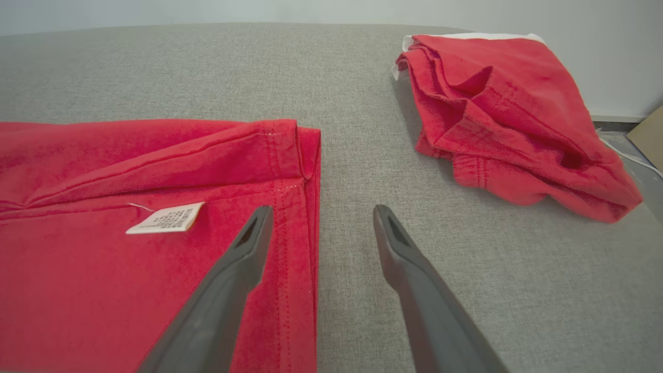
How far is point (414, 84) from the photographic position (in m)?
0.182

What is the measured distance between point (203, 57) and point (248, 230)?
0.232 m

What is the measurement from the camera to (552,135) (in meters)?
0.140

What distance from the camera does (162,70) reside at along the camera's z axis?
23.0 cm

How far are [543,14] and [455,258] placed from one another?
24.42 inches

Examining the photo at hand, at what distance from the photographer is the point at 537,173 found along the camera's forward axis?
0.488ft

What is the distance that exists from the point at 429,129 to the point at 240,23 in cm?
29.6

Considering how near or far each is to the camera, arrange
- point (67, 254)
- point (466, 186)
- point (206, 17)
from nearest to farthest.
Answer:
point (67, 254) < point (466, 186) < point (206, 17)

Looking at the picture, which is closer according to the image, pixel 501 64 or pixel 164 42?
pixel 501 64

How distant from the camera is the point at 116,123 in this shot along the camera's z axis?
0.154 m

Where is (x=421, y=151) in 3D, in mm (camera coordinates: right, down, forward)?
(65, -24, 182)

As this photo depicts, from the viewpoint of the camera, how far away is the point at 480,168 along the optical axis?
0.504 ft

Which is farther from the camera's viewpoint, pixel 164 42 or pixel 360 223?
pixel 164 42

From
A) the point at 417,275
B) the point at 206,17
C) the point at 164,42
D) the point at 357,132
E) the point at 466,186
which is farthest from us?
the point at 206,17

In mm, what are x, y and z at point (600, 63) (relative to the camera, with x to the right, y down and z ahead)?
(648, -293, 573)

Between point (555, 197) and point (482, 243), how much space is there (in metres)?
0.052

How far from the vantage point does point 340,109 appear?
0.686 ft

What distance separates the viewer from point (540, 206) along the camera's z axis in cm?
17.0

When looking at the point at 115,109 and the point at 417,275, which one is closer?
the point at 417,275

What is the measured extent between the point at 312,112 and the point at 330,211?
0.294ft

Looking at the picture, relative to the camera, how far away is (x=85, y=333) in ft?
0.370

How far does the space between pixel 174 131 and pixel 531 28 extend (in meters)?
0.685

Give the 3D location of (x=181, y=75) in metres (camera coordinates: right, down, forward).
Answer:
(-0.134, -0.098, 0.226)
